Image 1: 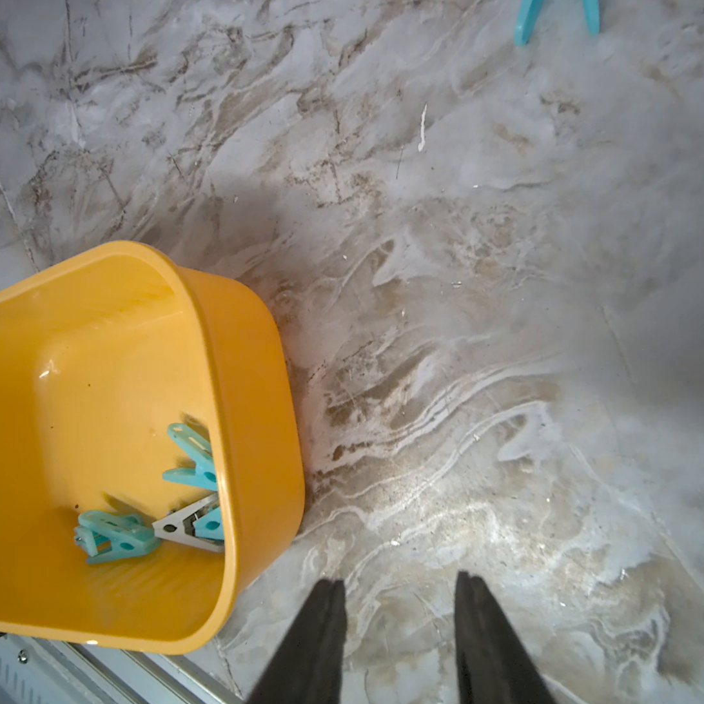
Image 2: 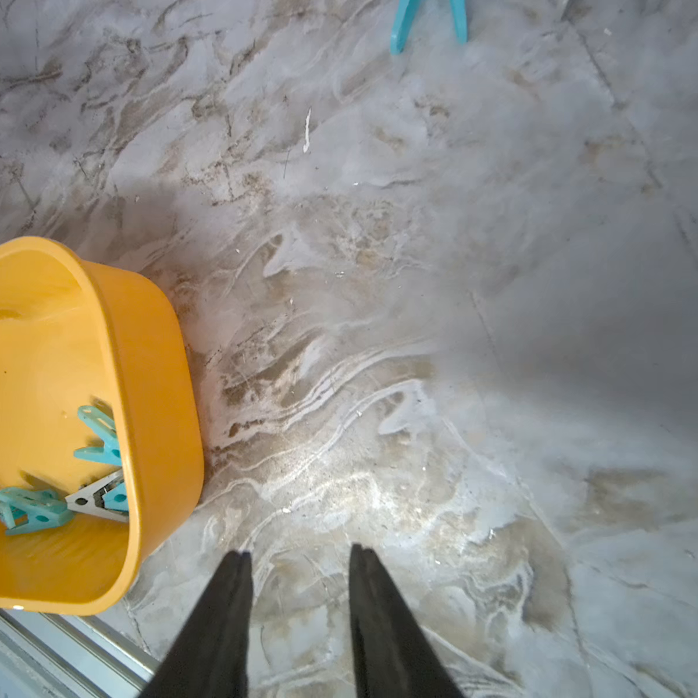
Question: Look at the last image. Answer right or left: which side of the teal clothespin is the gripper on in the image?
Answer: right

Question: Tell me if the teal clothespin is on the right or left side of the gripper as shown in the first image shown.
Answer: right

